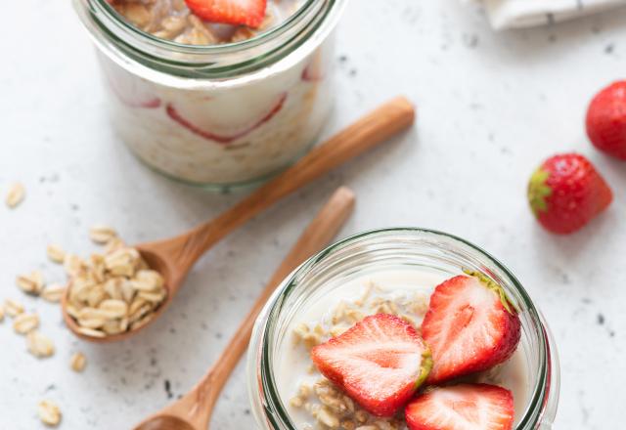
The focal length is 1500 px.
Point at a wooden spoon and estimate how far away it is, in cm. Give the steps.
Pixel: (261, 199)
Edge pixels: (73, 331), (408, 103)
Size in pixels = √((408 − 73)² + (331 − 103)²) = 405 px
Real size ≈ 15.2 cm
Distance = focal length × real size / size in pixels = 1500 × 15.2 / 405 = 56.3 cm
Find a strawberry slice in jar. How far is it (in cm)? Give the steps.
Pixel: (225, 117)
Edge pixels: (172, 119), (280, 110)
Size in pixels = √((280 − 172)² + (119 − 110)²) = 108 px
Real size ≈ 3.7 cm
Distance = focal length × real size / size in pixels = 1500 × 3.7 / 108 = 51.4 cm
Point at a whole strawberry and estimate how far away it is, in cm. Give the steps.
Pixel: (567, 193)
Edge pixels: (531, 207), (603, 179)
Size in pixels = √((603 − 531)² + (207 − 179)²) = 77 px
Real size ≈ 2.9 cm
Distance = focal length × real size / size in pixels = 1500 × 2.9 / 77 = 56.5 cm
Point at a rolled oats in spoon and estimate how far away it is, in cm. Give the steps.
Pixel: (112, 289)
Edge pixels: (67, 297), (163, 281)
Size in pixels = √((163 − 67)² + (297 − 281)²) = 97 px
Real size ≈ 3.5 cm
Distance = focal length × real size / size in pixels = 1500 × 3.5 / 97 = 54.1 cm
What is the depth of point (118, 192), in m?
0.571
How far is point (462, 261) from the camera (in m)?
0.479
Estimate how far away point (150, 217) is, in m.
0.568
